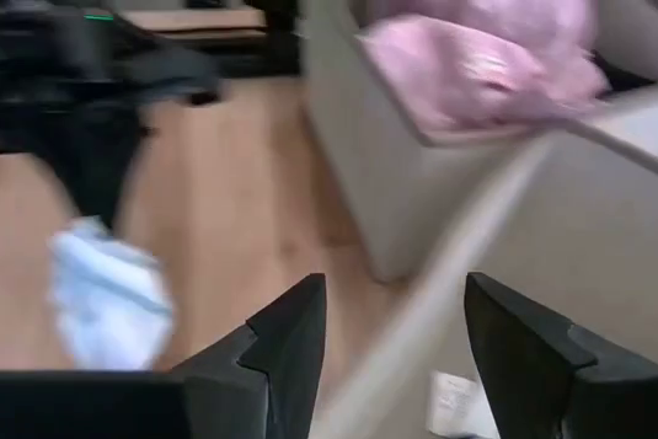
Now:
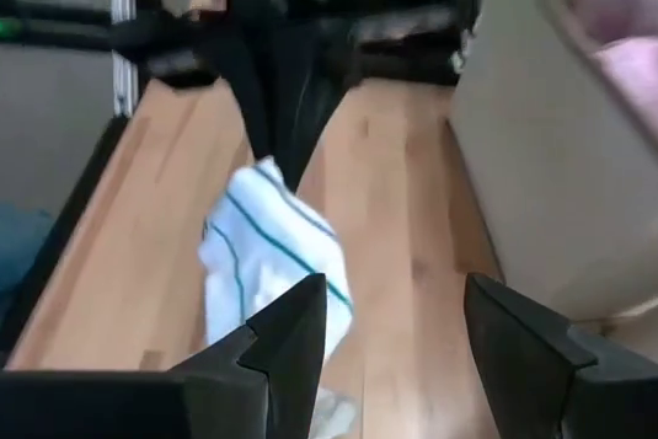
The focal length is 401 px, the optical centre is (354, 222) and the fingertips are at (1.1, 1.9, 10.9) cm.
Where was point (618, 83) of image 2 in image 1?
[376, 60]
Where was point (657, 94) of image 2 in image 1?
[416, 64]
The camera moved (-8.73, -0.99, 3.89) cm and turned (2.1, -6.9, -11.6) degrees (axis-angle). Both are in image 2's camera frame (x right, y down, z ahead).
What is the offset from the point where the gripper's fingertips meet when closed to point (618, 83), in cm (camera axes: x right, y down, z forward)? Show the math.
Same point in image 1: (376, 60)
Lens distortion: small
With the camera's turn undone = (376, 60) rotated by (-2.1, 6.9, 11.6) degrees = (455, 87)
Shift in x = 455 - 618 = -163 px
Pixels from centre = 455 - 354 = 101 px
Depth = (focal length * move right - pixels from centre * move ahead) / shift = (401 * (-8.73) - 101 * 3.89) / (-163) = (-3500.73 - 392.89) / (-163) = -3893.62 / (-163) = 23.9 cm
Right of the camera ~ 15.9 cm
Down from the camera ~ -8.4 cm
Offset = (right, down, depth) - fingertips = (15.9, -8.4, 23.9) - (1.1, 1.9, 10.9) = (14.8, -10.3, 13.0) cm
Between the fingers? no
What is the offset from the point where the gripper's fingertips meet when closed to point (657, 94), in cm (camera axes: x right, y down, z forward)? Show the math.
Same point in image 1: (416, 64)
Lens distortion: small
With the camera's turn undone = (416, 64) rotated by (-2.1, 6.9, 11.6) degrees = (495, 97)
Shift in x = 495 - 657 = -162 px
Pixels from centre = 495 - 354 = 141 px
Depth = (focal length * move right - pixels from centre * move ahead) / shift = (401 * (-8.73) - 141 * 3.89) / (-162) = (-3500.73 - 548.49) / (-162) = -4049.22 / (-162) = 25.0 cm
Right of the camera ~ 19.2 cm
Down from the camera ~ -8.1 cm
Offset = (right, down, depth) - fingertips = (19.2, -8.1, 25.0) - (1.1, 1.9, 10.9) = (18.1, -10.0, 14.1) cm
Between the fingers? no
